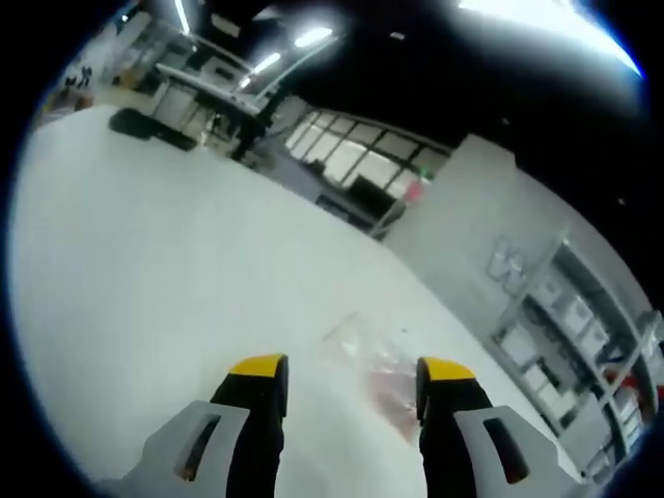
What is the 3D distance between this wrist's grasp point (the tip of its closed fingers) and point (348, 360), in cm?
6.7

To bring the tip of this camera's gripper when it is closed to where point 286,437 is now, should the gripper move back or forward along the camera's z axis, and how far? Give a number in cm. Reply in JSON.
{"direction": "back", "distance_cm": 4.3}

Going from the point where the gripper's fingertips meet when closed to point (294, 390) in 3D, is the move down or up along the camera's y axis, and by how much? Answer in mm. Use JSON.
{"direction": "down", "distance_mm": 29}

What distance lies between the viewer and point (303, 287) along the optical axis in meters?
0.239

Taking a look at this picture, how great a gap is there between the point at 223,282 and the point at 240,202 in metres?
0.195

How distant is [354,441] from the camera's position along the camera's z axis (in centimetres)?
10.5

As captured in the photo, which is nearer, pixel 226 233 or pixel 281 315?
pixel 281 315

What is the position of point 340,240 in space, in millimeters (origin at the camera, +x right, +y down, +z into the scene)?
(-14, -42, 558)

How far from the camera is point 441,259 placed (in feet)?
7.447

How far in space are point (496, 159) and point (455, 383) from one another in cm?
295.1

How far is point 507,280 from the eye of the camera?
1.809 metres

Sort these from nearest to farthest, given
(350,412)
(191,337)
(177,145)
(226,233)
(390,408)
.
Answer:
(191,337), (350,412), (390,408), (226,233), (177,145)

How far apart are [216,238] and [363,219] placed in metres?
2.502

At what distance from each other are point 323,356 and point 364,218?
8.270 feet

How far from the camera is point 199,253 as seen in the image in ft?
0.516

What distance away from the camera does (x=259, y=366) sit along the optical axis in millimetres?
84

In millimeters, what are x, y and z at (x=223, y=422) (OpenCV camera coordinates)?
(-39, 52, 46)

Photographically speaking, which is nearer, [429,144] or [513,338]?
[513,338]

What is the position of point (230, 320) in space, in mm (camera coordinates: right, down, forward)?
(-79, 43, 131)

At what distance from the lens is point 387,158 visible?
3.531 meters

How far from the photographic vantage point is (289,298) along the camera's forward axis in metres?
0.204

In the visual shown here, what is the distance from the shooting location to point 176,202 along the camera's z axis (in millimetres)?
181

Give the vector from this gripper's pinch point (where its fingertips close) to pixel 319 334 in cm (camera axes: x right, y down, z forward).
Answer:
(-3.6, 1.4, 5.9)

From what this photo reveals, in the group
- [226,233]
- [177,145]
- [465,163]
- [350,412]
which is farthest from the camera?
[465,163]

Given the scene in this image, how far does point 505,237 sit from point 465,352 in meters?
2.042

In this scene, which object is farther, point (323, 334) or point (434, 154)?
point (434, 154)

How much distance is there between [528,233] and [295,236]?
2.458m
